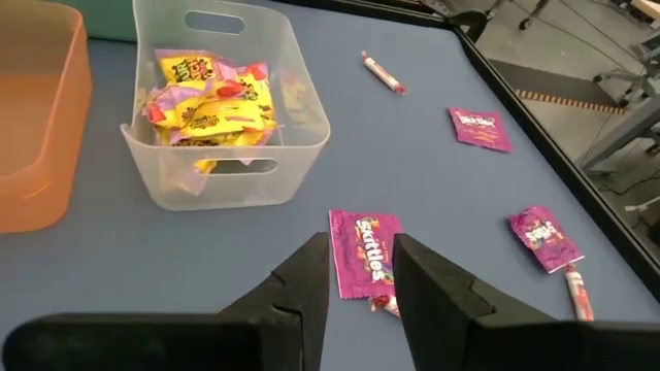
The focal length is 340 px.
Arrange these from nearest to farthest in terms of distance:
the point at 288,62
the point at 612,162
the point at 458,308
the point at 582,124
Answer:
the point at 458,308
the point at 288,62
the point at 612,162
the point at 582,124

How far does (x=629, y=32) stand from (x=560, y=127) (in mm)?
3069

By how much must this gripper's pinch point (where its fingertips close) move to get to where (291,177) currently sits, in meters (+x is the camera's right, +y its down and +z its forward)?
(-0.044, -0.026, 0.163)

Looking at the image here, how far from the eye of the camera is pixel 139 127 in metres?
0.254

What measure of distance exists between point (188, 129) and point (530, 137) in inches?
18.72

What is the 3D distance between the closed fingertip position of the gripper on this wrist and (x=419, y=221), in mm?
241

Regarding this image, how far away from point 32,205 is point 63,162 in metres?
0.040

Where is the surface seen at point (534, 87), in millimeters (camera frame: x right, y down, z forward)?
(1695, -835, 2770)

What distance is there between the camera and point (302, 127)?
0.987 feet

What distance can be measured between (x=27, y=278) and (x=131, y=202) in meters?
0.078

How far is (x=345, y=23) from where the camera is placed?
1.834ft

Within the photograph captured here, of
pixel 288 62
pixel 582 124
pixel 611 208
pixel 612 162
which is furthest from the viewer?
pixel 582 124

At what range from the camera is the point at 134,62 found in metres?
0.360

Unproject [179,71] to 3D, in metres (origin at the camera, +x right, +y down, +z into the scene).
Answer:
(-0.153, -0.116, 0.335)

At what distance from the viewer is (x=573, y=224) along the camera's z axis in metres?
0.407

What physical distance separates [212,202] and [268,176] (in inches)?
2.07

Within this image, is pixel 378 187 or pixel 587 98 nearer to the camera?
pixel 378 187

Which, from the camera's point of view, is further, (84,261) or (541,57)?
(541,57)

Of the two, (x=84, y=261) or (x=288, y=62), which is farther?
(x=288, y=62)

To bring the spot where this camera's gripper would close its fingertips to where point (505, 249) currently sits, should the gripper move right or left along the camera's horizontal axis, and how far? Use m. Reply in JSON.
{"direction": "right", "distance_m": 0.170}

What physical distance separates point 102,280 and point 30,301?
0.037 metres

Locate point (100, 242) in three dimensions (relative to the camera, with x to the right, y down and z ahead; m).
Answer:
(-0.166, 0.040, 0.237)

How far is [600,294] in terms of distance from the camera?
1.135 ft

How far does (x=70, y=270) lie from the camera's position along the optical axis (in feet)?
0.724

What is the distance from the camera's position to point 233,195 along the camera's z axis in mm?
272

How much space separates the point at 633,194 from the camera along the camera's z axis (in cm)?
212.2

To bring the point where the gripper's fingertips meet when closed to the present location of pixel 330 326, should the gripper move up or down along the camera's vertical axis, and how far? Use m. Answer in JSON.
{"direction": "down", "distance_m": 0.085}
